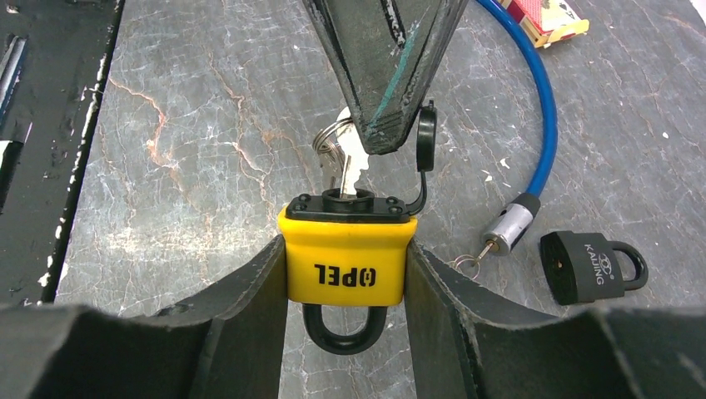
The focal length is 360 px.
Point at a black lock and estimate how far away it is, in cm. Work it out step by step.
Position in the image: (579, 259)
Edge pixels: (590, 233), (598, 298)
Size in the image = √((598 - 590)² + (298 - 233)²) = 65 px
Real size ≈ 5.2 cm
Distance from the camera = focal length · real size / size in the image = 360 · 5.2 / 65 = 28.8 cm
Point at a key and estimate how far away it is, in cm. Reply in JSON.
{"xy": [346, 135], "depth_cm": 13.3}
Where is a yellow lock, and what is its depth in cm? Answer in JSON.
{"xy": [346, 257], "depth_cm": 12.5}
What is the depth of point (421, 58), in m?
0.113
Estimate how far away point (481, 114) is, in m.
0.353
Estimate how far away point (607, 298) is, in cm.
27.5
